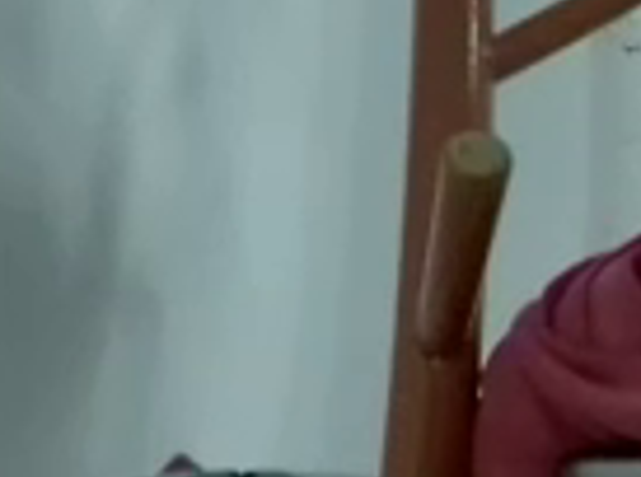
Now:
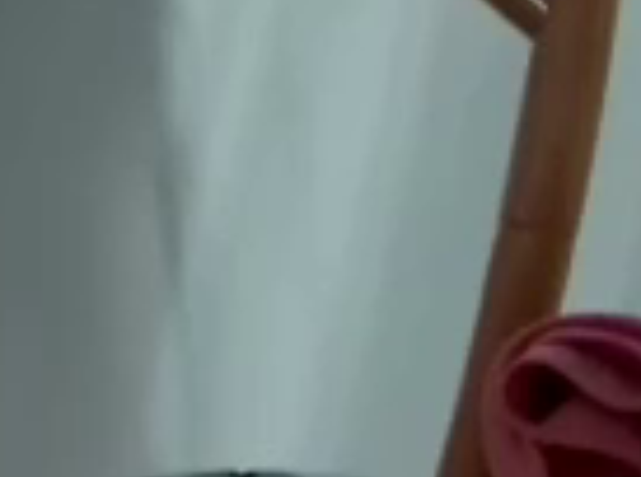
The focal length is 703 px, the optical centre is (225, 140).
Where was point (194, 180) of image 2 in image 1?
out of view
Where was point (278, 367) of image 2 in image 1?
out of view
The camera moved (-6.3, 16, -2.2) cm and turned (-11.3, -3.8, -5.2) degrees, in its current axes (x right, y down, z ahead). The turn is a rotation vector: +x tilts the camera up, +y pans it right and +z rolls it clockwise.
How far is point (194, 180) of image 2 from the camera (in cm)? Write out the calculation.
Same point in image 1: out of view, so can't triangulate
Estimated depth ≈ 43.4 cm
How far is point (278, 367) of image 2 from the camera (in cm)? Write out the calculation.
Same point in image 1: out of view, so can't triangulate
Estimated depth ≈ 56.9 cm
